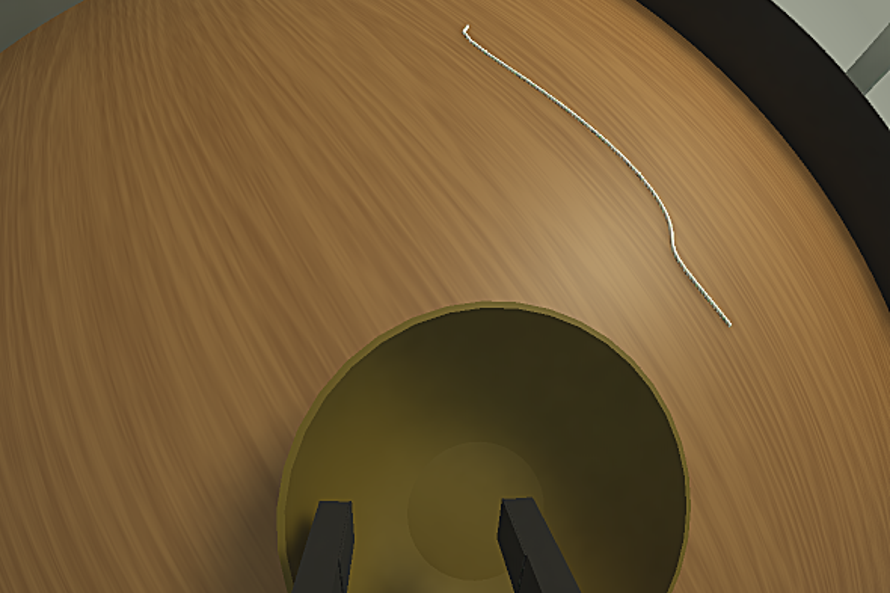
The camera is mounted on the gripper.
How much do the fingers need to go left or right to get in line with the point at (761, 228) in cm?
Answer:
right: 35.9
How far ahead along the tool axis is the bowl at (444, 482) from the TCP in cm? Number only.
Answer:
5.0
The point at (573, 417): how do the jaws need to move on all three axes to get there in cm?
Answer:
right: 7.9, then up: 2.0, then forward: 5.5
How far does the hand have to reach forward to get level with the point at (761, 228) in cm? Number only.
Answer:
18.8
